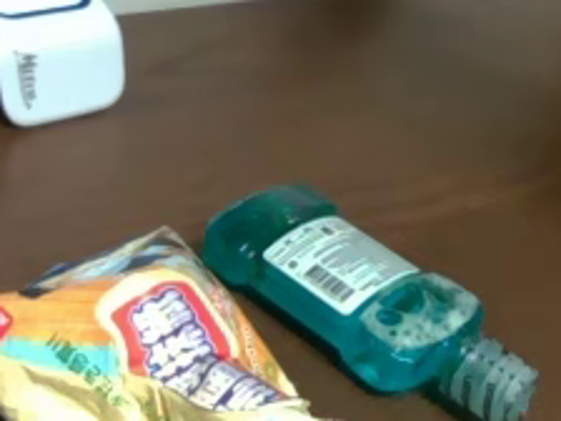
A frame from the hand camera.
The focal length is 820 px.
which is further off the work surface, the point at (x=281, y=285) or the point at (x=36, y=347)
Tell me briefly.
It's the point at (x=36, y=347).
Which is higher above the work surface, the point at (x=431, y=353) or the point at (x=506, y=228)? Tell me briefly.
The point at (x=431, y=353) is higher.
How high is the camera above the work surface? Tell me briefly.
It's 26.4 centimetres up.
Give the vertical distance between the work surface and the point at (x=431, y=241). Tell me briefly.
It's 0.0 centimetres up.
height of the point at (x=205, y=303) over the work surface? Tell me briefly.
It's 5.9 centimetres up.
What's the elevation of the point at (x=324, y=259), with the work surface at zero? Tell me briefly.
Its height is 4.1 centimetres.
